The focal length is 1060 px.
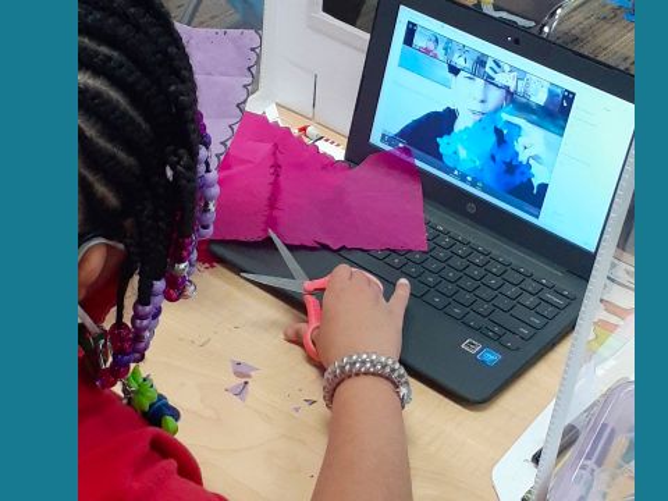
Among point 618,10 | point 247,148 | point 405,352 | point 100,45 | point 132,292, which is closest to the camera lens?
point 100,45

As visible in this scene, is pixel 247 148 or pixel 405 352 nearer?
pixel 405 352

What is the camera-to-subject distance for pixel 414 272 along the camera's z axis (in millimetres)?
1147

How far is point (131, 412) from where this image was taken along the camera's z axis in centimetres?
88

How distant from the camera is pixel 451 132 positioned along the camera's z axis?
121cm

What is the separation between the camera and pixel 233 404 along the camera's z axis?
101cm

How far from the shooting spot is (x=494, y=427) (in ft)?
3.29

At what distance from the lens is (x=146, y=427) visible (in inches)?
33.0

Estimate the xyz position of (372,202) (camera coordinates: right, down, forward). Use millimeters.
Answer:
(45, -56, 1228)

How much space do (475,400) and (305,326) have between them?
0.62ft

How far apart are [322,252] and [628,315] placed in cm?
49

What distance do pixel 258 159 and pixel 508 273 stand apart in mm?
323

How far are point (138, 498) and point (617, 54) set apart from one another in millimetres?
881

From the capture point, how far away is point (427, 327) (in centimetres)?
108

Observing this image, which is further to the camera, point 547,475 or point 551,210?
point 551,210

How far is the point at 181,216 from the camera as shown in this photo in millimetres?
746

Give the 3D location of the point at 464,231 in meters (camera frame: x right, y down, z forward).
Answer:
(0.15, -0.02, 1.21)

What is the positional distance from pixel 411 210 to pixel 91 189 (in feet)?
2.08

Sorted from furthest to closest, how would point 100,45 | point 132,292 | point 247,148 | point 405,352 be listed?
point 247,148
point 405,352
point 132,292
point 100,45

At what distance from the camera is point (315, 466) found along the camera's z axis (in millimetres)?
950

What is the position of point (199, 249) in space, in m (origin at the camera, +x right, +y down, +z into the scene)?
(-0.15, 0.00, 1.19)

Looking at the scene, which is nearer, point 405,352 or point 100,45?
point 100,45

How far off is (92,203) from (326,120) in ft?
2.60
